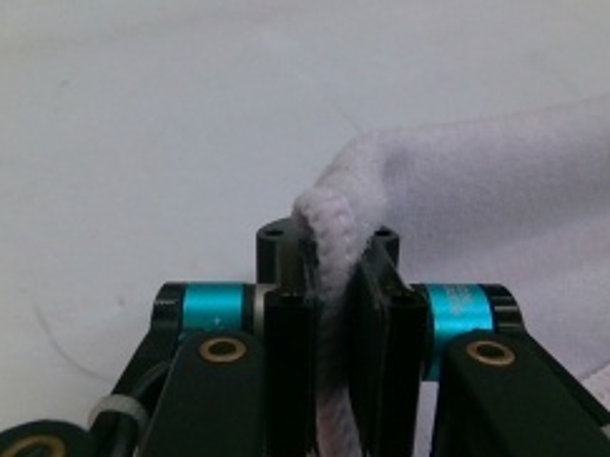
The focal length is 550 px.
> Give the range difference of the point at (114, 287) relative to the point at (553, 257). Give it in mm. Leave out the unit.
-28
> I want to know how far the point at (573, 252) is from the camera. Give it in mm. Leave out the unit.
199
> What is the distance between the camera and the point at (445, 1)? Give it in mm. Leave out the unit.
337
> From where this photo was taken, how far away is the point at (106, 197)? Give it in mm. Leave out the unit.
189
